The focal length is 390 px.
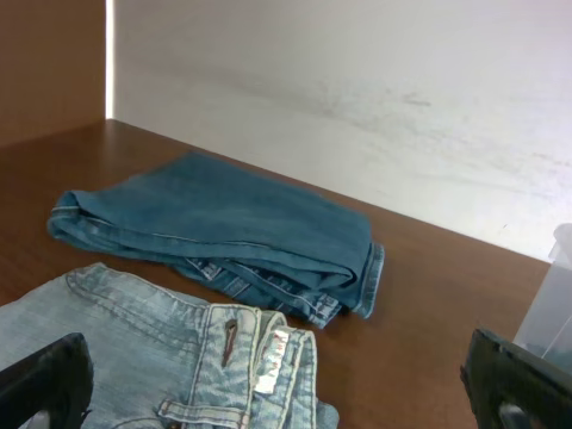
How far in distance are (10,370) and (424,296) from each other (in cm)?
42.4

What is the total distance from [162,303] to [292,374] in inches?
4.37

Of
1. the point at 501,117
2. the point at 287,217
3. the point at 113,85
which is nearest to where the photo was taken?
the point at 287,217

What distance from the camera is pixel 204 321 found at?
10.55 inches

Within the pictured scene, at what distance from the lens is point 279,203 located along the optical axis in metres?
0.49

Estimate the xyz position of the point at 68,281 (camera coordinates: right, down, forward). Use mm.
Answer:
(-168, 52, 295)

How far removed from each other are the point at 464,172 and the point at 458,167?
0.01 metres

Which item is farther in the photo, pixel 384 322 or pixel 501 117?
pixel 501 117

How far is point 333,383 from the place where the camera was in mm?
306

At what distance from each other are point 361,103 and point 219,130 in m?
0.25

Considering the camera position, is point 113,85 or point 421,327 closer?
point 421,327

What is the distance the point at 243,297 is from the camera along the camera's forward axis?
0.35 m

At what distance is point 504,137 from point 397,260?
0.757 ft

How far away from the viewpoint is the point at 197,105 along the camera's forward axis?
26.07 inches

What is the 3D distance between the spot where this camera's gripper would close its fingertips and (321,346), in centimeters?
25.8

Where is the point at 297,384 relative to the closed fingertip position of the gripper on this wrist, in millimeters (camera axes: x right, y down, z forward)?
(9, 75, 153)

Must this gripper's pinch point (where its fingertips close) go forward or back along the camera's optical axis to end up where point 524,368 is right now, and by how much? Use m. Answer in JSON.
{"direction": "back", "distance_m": 0.021}

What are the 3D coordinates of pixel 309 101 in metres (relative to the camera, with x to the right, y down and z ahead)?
(0.036, -0.173, 0.597)

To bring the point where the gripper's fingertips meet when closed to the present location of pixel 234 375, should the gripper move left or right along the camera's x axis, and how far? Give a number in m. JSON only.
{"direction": "left", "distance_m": 0.031}

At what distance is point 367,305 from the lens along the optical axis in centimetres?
36.3

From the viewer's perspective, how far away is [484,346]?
8.8 cm

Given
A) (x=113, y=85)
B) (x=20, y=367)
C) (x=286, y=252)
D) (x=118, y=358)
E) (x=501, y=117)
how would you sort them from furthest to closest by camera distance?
1. (x=113, y=85)
2. (x=501, y=117)
3. (x=286, y=252)
4. (x=118, y=358)
5. (x=20, y=367)

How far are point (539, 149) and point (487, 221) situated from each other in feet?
0.40

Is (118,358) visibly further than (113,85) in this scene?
No

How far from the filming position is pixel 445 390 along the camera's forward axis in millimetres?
323

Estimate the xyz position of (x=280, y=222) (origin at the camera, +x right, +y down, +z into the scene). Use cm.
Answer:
(-0.6, 0.9, 43.2)

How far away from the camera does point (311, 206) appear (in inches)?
19.61
